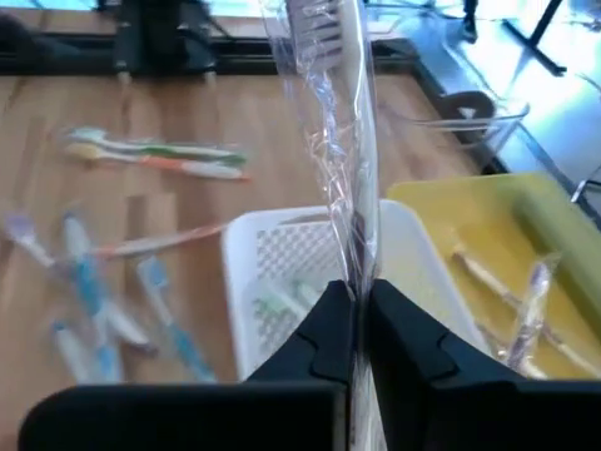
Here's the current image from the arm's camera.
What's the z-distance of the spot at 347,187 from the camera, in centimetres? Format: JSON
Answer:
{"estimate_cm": 12.0}
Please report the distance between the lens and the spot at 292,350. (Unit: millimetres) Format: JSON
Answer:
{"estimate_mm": 67}
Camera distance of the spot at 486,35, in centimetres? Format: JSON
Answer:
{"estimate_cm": 280.6}
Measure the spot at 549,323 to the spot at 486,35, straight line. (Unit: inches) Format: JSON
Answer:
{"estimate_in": 120.2}
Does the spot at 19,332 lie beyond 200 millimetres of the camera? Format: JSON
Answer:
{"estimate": true}
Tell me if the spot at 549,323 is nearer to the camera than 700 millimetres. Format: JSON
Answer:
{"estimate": true}
